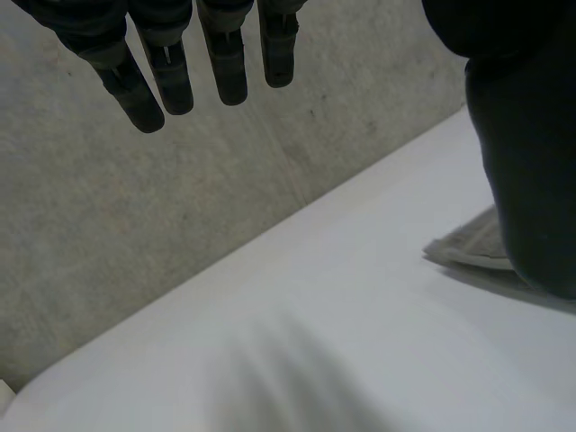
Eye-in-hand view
the spot at (171, 193) z-depth (cm): 60.6
depth to the spot at (351, 44) (cm): 70.3
the spot at (146, 391) vs the spot at (458, 184) nearer: spot at (146, 391)
the spot at (317, 173) camera range (cm): 70.6
Distance (the spot at (146, 391), the spot at (351, 44)) (cm): 68.5
camera depth of the spot at (193, 37) (cm): 59.2
